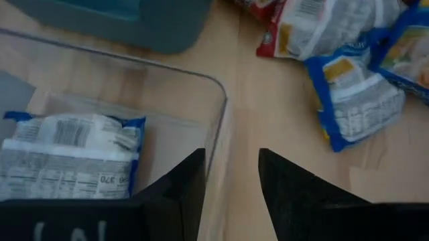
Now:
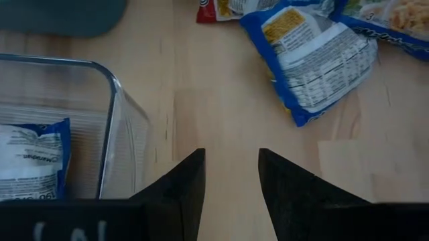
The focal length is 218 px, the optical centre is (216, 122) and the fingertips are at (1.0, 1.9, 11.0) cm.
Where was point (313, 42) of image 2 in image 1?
[359, 85]
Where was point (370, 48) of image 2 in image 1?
[400, 96]
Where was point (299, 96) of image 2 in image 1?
[341, 126]
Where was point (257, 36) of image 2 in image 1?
[317, 74]
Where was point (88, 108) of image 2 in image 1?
[157, 111]
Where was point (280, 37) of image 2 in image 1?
[335, 77]
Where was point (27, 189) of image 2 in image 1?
[111, 170]
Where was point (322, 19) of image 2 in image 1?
[363, 68]
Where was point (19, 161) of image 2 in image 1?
[109, 145]
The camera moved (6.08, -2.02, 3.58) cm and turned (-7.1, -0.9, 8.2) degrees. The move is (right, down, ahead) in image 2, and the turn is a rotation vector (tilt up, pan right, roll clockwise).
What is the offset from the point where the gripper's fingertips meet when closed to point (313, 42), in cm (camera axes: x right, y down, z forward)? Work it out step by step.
Match in image 1: (359, 85)
Lens distortion: small
With the camera's turn undone = (359, 85) rotated by (7.1, 0.9, -8.2) degrees = (360, 34)
Shift in x = 360 - 313 = 47 px
Pixels from centre = 360 - 216 = 144 px
Depth = (focal length * move right - pixels from centre * move ahead) / shift = (218 * 6.08 - 144 * 3.58) / 47 = (1325.44 - 515.52) / 47 = 809.92 / 47 = 17.2 cm
Right of the camera ~ 7.8 cm
Down from the camera ~ -6.5 cm
Offset = (right, down, depth) - fingertips = (7.8, -6.5, 17.2) - (1.0, 1.9, 11.0) = (6.8, -8.4, 6.2) cm
Would the fingertips close on that exact spot? no
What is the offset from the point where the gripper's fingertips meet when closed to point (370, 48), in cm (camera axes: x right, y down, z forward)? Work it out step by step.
Match in image 1: (400, 96)
Lens distortion: small
With the camera's turn undone = (400, 96) rotated by (7.1, 0.9, -8.2) degrees = (404, 40)
Shift in x = 404 - 370 = 34 px
Pixels from centre = 404 - 216 = 188 px
Depth = (focal length * move right - pixels from centre * move ahead) / shift = (218 * 6.08 - 188 * 3.58) / 34 = (1325.44 - 673.04) / 34 = 652.4 / 34 = 19.2 cm
Right of the camera ~ 13.8 cm
Down from the camera ~ -6.7 cm
Offset = (right, down, depth) - fingertips = (13.8, -6.7, 19.2) - (1.0, 1.9, 11.0) = (12.8, -8.6, 8.2) cm
Would the fingertips close on that exact spot? no
